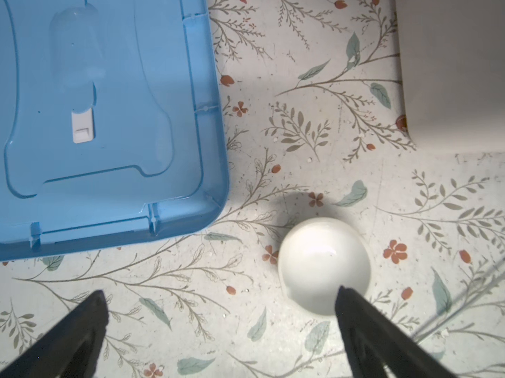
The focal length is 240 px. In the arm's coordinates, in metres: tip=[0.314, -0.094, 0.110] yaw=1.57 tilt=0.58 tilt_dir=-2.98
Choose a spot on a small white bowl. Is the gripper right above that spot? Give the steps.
Small white bowl: at (323, 260)
Spot straight below the gripper: (232, 248)
Gap right in the image ≈ 0.069 m
Gap up in the image ≈ -0.006 m
Image right, in the arm's axes = (cos(yaw), sin(yaw)) = (cos(1.57), sin(1.57)) = (0.001, 1.000)
Image up, in the arm's axes = (-sin(yaw), cos(yaw)) = (-1.000, 0.001)
Move = gap right * image right + gap up * image up = 0.069 * (0.001, 1.000) + (-0.006) * (-1.000, 0.001) = (0.006, 0.069) m
New position = tip + move = (0.314, -0.094) + (0.006, 0.069) = (0.320, -0.025) m
Distance to move = sqrt(0.006^2 + 0.069^2) = 0.069 m
Lined up (within 0.02 m)? 0.069 >= 0.02, so no
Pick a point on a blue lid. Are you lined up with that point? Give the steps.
Blue lid: at (85, 146)
Spot straight below the gripper: (232, 248)
Gap right in the image ≈ -0.128 m
Gap up in the image ≈ 0.082 m
Image right, in the arm's axes = (cos(yaw), sin(yaw)) = (cos(1.57), sin(1.57)) = (0.001, 1.000)
Image up, in the arm's axes = (-sin(yaw), cos(yaw)) = (-1.000, 0.001)
Move = gap right * image right + gap up * image up = -0.128 * (0.001, 1.000) + 0.082 * (-1.000, 0.001) = (-0.082, -0.128) m
New position = tip + move = (0.314, -0.094) + (-0.082, -0.128) = (0.232, -0.222) m
Distance to move = sqrt((-0.082)^2 + (-0.128)^2) = 0.152 m
Lined up (within 0.02 m)? 0.152 >= 0.02, so no
